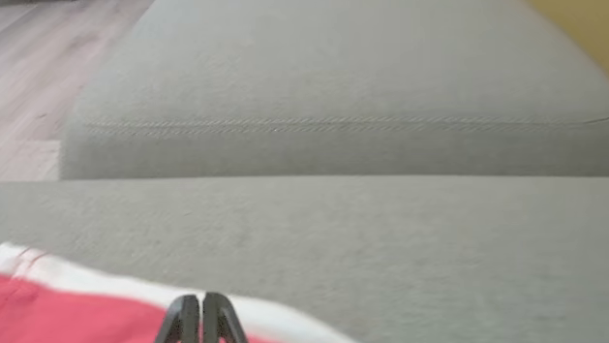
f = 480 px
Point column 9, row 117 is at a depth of 124.3 cm.
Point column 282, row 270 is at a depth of 21.8 cm.
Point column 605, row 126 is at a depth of 49.0 cm.
